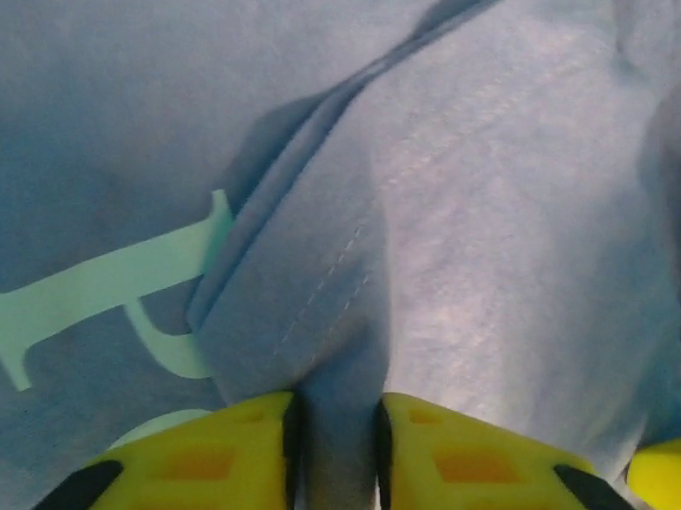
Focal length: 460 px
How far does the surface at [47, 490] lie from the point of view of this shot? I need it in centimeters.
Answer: About 8.5 cm.
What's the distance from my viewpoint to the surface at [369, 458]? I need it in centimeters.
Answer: 9.6 cm, roughly.
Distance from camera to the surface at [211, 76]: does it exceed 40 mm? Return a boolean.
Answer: true
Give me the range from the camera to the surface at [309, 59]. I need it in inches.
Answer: Looks like 3.8 in.
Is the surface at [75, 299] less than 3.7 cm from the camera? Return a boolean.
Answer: false
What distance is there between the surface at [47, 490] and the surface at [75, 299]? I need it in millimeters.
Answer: About 37 mm, straight-line.
